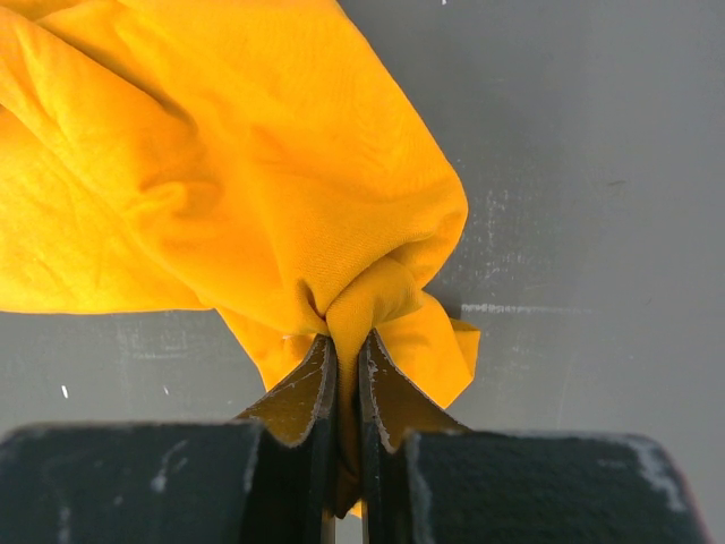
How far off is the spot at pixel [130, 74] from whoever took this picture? 7 inches.
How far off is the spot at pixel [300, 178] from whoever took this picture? 7 inches.
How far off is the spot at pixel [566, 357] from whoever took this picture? 9 inches.
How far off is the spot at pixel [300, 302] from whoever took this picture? 5 inches.
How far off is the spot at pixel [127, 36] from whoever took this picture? 7 inches.
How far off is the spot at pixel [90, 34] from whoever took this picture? 7 inches.
